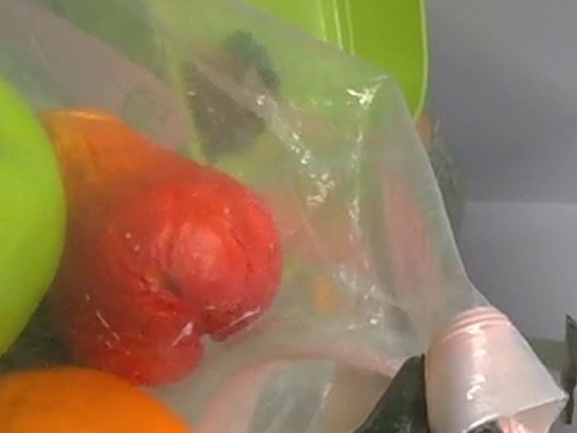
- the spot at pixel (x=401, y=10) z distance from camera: 0.711 meters.
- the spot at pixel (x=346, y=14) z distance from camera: 0.722 meters.
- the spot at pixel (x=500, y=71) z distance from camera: 0.900 meters.
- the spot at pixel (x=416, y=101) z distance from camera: 0.724 meters.
